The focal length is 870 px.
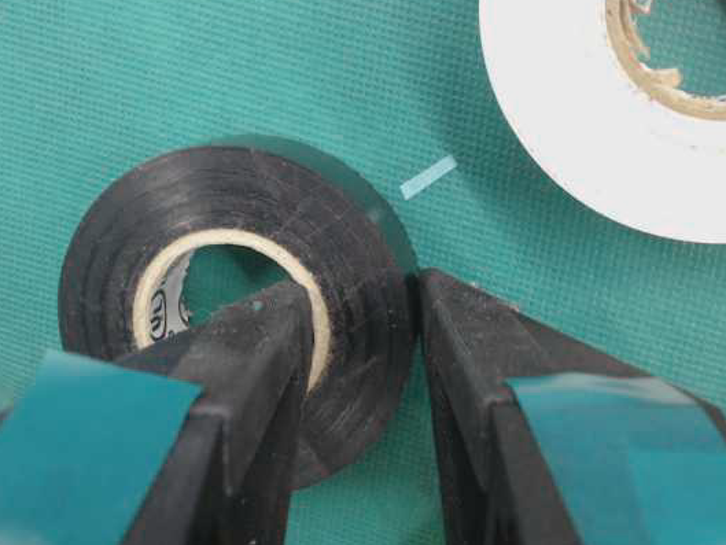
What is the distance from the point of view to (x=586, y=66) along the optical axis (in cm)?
14.1

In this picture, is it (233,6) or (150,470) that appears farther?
(233,6)

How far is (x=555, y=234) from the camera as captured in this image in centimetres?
16.8

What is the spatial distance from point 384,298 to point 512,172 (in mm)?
35

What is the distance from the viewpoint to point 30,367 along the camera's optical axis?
0.649 feet

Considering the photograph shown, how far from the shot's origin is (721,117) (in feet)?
0.46

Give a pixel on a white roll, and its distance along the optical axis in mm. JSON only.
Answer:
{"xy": [585, 117], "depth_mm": 143}

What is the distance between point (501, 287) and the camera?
17.2 cm

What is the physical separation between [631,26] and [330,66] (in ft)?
0.19

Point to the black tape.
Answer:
(235, 299)

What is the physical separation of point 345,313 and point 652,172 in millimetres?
58

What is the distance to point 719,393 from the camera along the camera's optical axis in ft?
0.55

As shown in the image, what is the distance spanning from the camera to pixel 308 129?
0.564 ft

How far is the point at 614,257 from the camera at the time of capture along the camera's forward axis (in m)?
0.17

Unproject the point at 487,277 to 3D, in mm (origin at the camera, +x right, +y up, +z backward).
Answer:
(25, -1, -172)

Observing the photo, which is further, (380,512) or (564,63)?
(380,512)

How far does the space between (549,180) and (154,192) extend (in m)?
0.07

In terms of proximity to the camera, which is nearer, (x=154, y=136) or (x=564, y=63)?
(x=564, y=63)

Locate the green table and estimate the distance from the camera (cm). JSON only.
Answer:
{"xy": [133, 61], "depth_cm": 17.5}

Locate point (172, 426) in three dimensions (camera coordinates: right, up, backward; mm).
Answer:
(-17, -14, -80)
